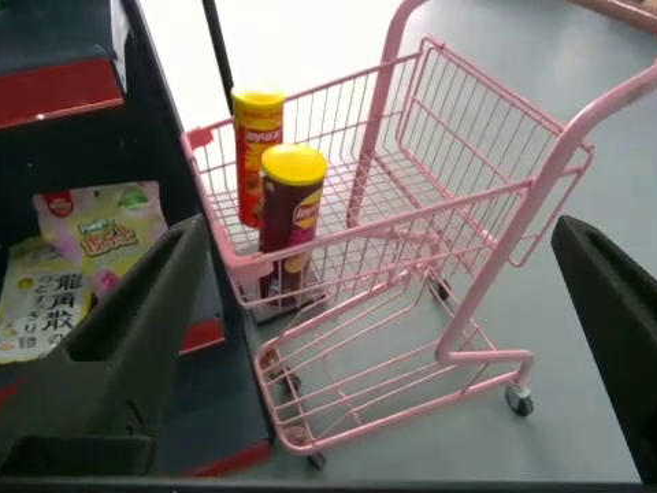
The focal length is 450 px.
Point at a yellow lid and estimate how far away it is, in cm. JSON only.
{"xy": [294, 163], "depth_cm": 47.2}
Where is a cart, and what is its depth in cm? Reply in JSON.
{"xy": [346, 355], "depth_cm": 125.4}
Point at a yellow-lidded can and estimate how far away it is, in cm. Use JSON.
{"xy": [258, 103], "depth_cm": 57.6}
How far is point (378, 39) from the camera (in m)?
2.715
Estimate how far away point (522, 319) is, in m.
1.332
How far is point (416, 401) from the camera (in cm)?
115.6
